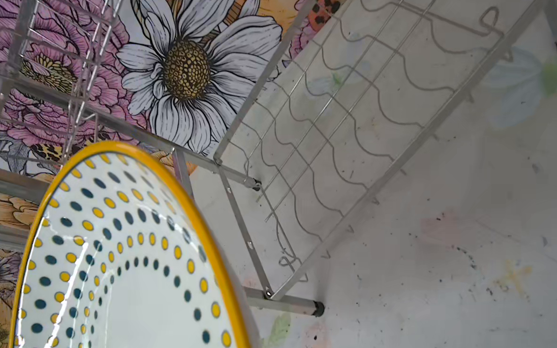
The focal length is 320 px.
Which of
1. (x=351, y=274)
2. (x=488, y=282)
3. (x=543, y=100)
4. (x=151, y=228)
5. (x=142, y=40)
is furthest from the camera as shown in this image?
(x=142, y=40)

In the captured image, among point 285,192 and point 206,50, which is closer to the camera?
point 285,192

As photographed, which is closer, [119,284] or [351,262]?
[119,284]

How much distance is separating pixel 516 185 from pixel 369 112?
0.18 m

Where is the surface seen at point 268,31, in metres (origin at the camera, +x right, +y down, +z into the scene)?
(-0.017, -0.205, 0.544)

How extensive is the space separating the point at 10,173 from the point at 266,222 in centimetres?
31.5

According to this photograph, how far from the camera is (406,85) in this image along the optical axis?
1.234 feet

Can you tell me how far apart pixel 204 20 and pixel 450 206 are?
42.4cm

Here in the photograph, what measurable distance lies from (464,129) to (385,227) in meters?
0.11

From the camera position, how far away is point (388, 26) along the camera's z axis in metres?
0.43

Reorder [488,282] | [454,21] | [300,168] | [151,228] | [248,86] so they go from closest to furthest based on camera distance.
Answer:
[151,228], [488,282], [454,21], [300,168], [248,86]

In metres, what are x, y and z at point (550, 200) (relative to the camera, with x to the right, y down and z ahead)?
(0.202, 0.020, 0.242)

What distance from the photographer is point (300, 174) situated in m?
0.45

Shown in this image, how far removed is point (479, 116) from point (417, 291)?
0.521ft

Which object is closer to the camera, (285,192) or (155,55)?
(285,192)

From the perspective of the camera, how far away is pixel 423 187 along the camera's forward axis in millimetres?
316

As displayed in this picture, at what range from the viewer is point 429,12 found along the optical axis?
0.38m

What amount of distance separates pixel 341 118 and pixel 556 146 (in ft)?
0.75

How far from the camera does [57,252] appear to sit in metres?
0.17

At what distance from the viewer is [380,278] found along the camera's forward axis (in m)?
0.31

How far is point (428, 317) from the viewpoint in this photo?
0.27 meters

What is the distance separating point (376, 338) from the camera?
0.29 meters

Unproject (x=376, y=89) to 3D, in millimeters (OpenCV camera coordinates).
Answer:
(117, -92, 408)
